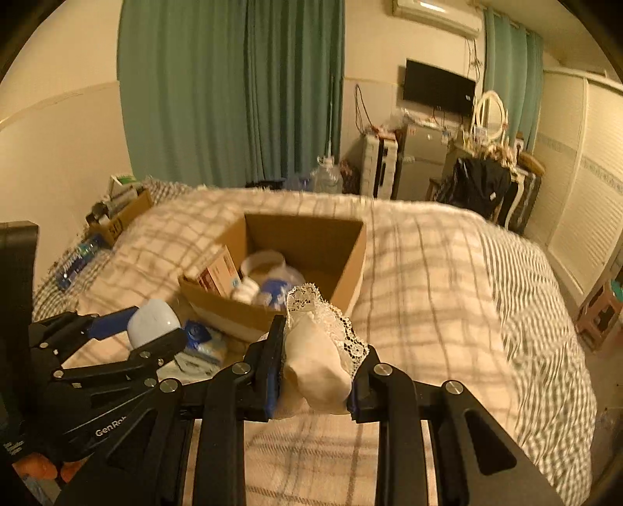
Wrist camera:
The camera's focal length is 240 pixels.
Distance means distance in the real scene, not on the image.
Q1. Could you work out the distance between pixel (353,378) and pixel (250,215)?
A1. 38.2 cm

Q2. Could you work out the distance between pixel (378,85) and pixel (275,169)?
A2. 138.1 cm

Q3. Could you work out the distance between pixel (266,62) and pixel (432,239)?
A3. 238.8 cm

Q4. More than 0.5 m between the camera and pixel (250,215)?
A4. no

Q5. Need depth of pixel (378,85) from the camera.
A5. 172.4 cm

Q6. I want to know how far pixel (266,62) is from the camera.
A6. 171.1 cm

